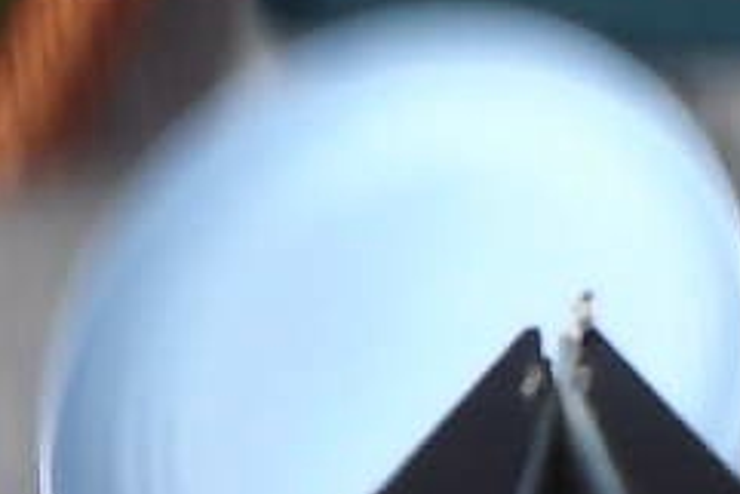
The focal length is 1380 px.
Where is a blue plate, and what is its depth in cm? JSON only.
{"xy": [397, 286], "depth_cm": 40.0}
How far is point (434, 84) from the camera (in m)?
0.408
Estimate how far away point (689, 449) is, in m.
0.104
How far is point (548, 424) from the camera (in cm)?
10.9
